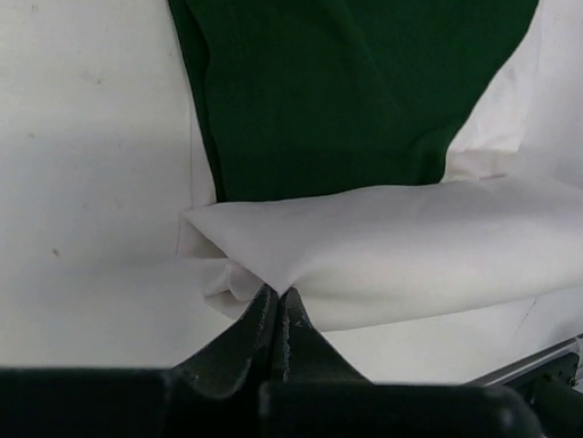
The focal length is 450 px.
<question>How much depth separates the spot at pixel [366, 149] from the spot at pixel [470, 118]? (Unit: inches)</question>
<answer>2.0</answer>
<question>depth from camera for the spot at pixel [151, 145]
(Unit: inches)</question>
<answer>8.4</answer>
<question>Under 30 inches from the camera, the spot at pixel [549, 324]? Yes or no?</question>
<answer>yes</answer>
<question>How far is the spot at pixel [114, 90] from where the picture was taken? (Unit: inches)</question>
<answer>7.9</answer>
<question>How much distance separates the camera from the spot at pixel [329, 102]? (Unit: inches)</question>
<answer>10.0</answer>
